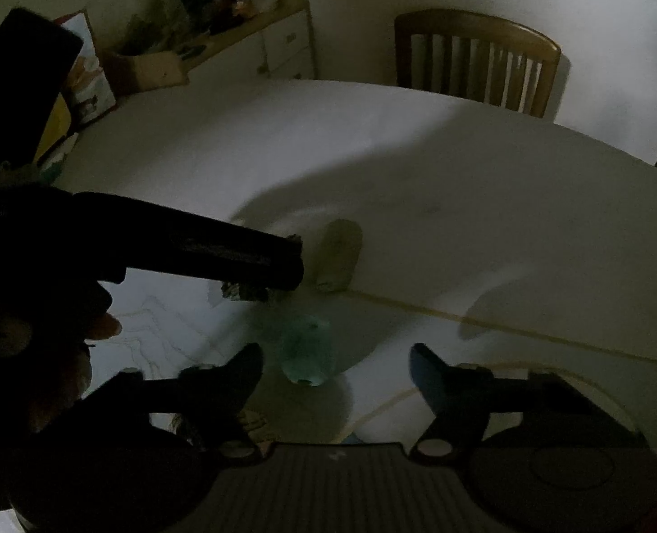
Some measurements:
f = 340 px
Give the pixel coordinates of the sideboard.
[231, 41]
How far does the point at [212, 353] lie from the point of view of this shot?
Its depth is about 19.5 centimetres.
